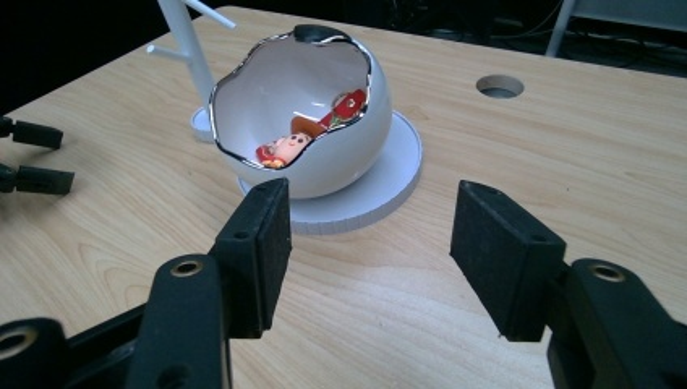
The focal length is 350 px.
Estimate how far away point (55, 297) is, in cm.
26.2
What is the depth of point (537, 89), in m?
0.373
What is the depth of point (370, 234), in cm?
26.8
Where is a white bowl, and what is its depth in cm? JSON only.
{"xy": [307, 65], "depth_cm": 30.2}
